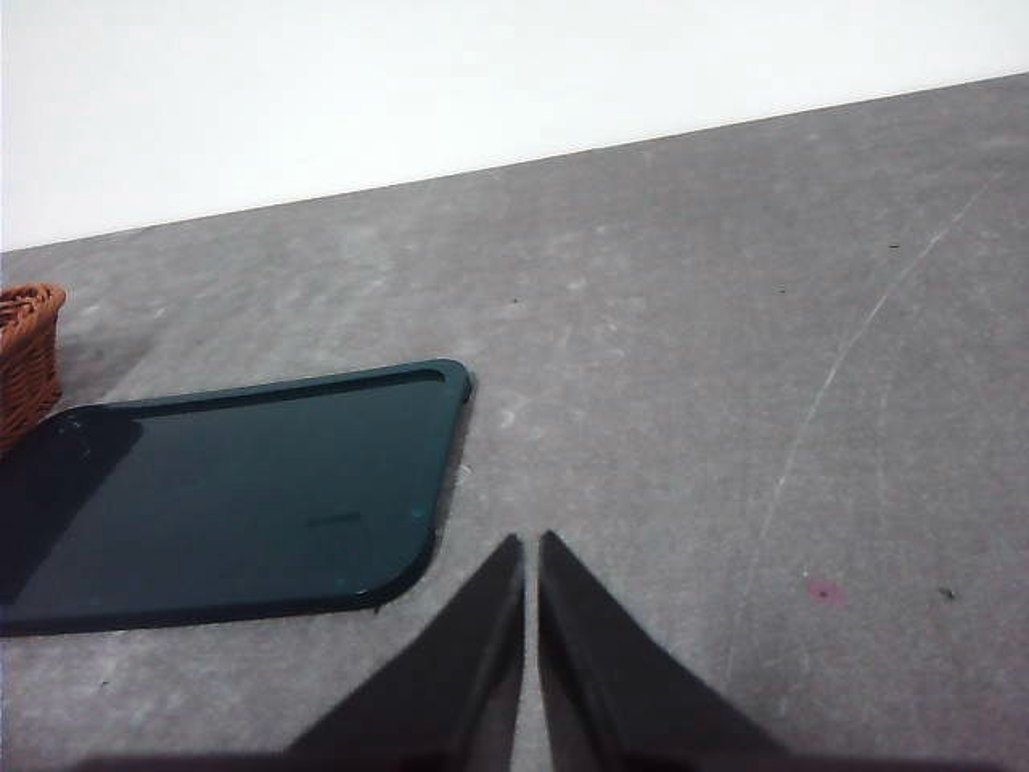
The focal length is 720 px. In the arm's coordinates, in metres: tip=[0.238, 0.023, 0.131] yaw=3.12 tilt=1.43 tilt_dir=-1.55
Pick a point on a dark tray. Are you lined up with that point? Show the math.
Dark tray: at (243, 500)
Spot straight below the gripper: below the picture
Gap right in the picture ≈ -0.162 m
Gap up in the picture ≈ 0.174 m
Picture right, in the arm's axes = (cos(yaw), sin(yaw)) = (cos(3.12), sin(3.12)) = (-1.000, 0.022)
Picture up, in the arm's axes = (-sin(yaw), cos(yaw)) = (-0.022, -1.000)
Move = gap right × picture right + gap up × picture up = -0.162 × (-1.000, 0.022) + 0.174 × (-0.022, -1.000) = (0.158, -0.178) m
Target = tip + move = (0.238, 0.023) + (0.158, -0.178) = (0.396, -0.155) m
Distance to move = √(0.158² + (-0.178)²) = 0.238 m
Lined up (within 0.02 m)? 0.238 ≥ 0.02, so no
